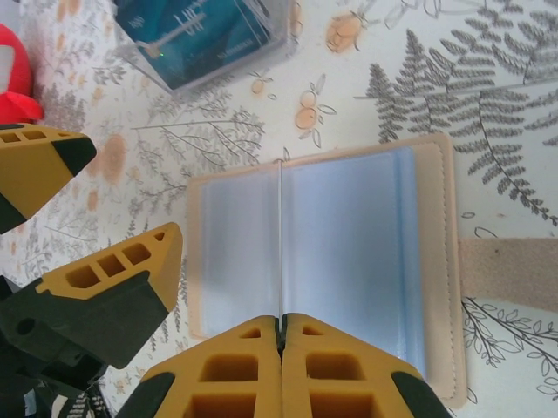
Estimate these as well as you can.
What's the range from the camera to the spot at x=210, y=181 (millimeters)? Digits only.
226
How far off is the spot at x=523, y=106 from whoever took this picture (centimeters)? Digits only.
12.0
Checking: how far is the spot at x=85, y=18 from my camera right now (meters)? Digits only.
0.369
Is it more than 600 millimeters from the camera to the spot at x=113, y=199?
No
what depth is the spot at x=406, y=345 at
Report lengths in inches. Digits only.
5.4
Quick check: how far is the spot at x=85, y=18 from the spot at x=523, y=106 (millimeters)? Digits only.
423
